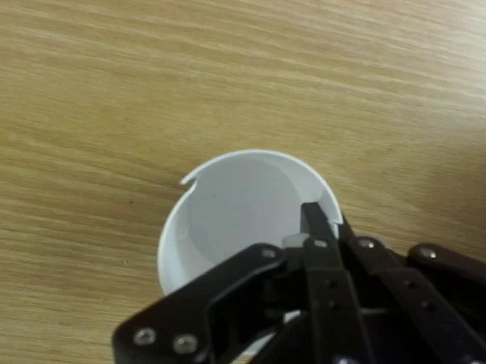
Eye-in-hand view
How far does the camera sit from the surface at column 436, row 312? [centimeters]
Around 8.5 cm.
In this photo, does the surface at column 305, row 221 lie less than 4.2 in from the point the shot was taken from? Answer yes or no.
No.
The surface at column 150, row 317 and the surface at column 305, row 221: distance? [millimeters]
Around 81 mm.
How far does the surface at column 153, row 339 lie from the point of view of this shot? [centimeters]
Around 8.5 cm.
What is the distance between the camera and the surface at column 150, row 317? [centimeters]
Around 9.2 cm.
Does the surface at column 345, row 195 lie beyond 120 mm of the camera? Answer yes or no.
Yes.
